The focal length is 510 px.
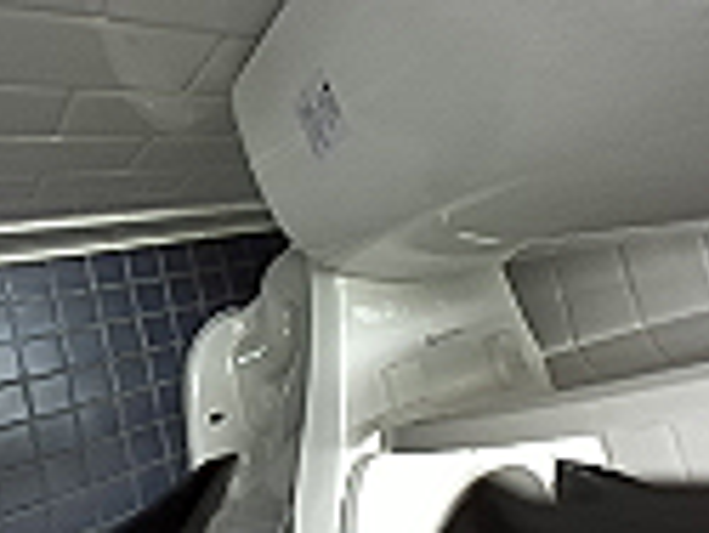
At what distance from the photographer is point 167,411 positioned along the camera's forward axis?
0.692 metres

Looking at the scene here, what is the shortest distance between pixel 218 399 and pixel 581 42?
2.075 feet

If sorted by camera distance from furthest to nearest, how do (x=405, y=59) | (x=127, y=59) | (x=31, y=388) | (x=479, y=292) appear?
(x=31, y=388)
(x=479, y=292)
(x=127, y=59)
(x=405, y=59)

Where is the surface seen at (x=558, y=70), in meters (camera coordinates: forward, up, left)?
(0.211, 0.078, -0.081)

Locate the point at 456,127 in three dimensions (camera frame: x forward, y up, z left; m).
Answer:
(0.252, 0.067, -0.049)

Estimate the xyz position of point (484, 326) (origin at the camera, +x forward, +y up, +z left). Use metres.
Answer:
(0.502, -0.058, -0.125)

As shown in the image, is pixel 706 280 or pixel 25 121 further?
pixel 706 280

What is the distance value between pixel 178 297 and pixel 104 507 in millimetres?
296

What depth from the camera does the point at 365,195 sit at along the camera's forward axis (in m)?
0.319

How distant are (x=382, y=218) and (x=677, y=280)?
39.3 cm

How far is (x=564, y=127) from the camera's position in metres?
0.229

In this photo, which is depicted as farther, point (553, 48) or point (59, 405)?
point (59, 405)

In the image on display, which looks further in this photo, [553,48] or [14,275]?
[14,275]

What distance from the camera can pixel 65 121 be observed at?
38.4 centimetres

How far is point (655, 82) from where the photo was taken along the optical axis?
200mm

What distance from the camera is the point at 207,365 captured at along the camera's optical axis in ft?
2.299

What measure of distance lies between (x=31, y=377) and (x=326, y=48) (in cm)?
56.7

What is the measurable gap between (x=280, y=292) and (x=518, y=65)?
1.448 ft

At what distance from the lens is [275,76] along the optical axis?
1.070ft

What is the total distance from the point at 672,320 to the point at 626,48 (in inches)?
18.12

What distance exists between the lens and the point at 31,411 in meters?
0.593

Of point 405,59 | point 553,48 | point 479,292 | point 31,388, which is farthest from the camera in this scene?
point 31,388

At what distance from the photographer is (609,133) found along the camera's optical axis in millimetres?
224
